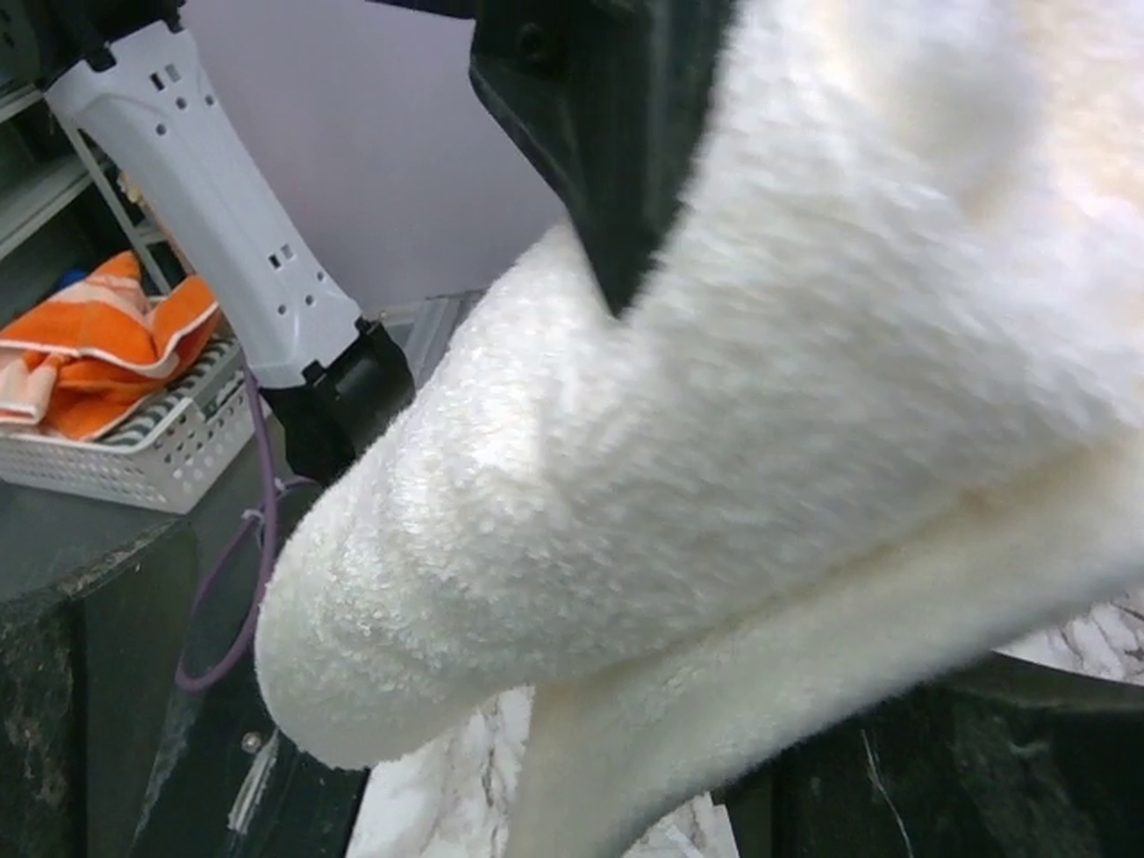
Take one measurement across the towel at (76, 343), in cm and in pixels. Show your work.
Real size ≈ 13.1 cm
Endpoints: (47, 299), (125, 416)
Size in pixels = √((125 - 47)² + (416 - 299)²) = 141 px
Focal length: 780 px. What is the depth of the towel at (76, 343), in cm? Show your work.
Distance from the camera = focal length × real size / size in pixels = 780 × 13.1 / 141 = 72.5 cm
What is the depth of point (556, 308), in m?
0.09
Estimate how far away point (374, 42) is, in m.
0.62
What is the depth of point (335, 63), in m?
0.64
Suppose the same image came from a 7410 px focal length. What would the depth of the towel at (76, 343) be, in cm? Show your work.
Distance from the camera = focal length × real size / size in pixels = 7410 × 13.1 / 141 = 688.4 cm
